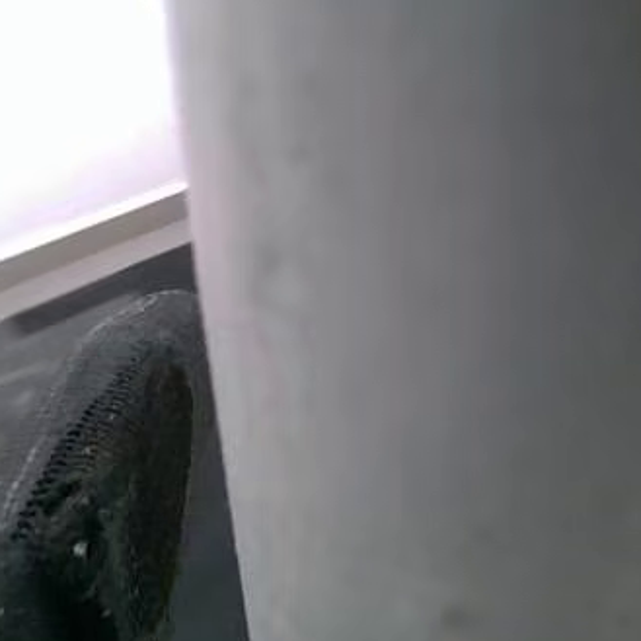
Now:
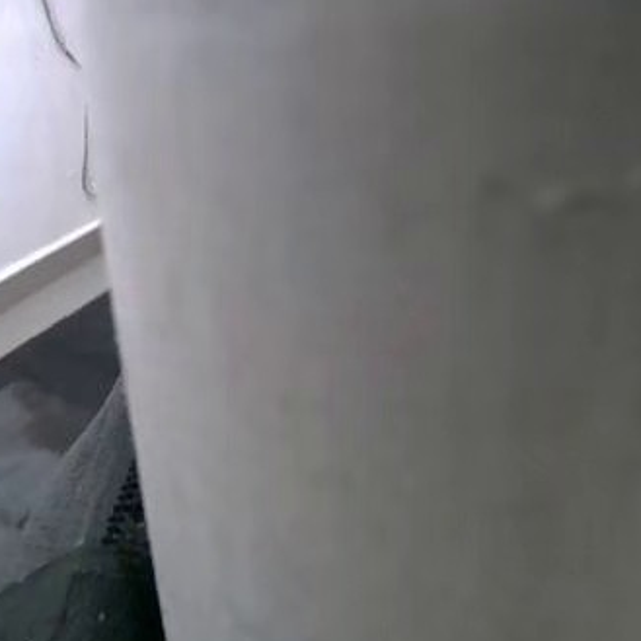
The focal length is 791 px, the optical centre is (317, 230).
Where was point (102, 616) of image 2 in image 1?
on the gripper
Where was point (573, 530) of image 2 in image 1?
out of view
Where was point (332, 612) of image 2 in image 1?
out of view
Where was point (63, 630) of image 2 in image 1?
on the gripper
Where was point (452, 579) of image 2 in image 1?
out of view
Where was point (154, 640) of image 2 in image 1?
on the gripper
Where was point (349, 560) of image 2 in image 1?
out of view
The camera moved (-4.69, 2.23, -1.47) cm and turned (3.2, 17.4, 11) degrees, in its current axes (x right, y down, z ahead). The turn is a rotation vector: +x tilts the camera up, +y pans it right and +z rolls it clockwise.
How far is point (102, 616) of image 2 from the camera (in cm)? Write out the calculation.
In image 1: it moves with the camera, so can't triangulate
Estimated depth ≈ 6.2 cm
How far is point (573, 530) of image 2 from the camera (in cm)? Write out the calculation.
In image 1: out of view, so can't triangulate
Estimated depth ≈ 5.3 cm
